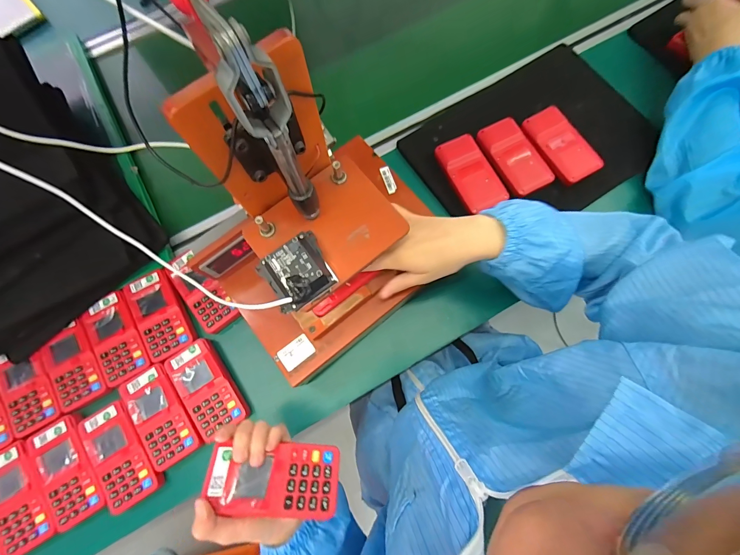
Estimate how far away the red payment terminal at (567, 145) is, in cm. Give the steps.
Opposite edges: (539, 112), (587, 177)
Actual size: about 12.3 cm
Size in pixels = sqrt((587 - 539)^2 + (177 - 112)^2) = 81 px
Focal length: about 330 px
Depth = focal length * actual size / size in pixels = 330 * 12.3 / 81 = 50.1 cm
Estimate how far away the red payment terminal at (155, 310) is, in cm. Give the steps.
Opposite edges: (141, 277), (175, 352)
Actual size: about 11.4 cm
Size in pixels = sqrt((175 - 141)^2 + (352 - 277)^2) = 82 px
Depth = focal length * actual size / size in pixels = 330 * 11.4 / 82 = 45.9 cm
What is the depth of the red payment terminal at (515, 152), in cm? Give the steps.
Opposite edges: (492, 124), (538, 189)
Actual size: about 12.0 cm
Size in pixels = sqrt((538 - 492)^2 + (189 - 124)^2) = 80 px
Depth = focal length * actual size / size in pixels = 330 * 12.0 / 80 = 49.5 cm
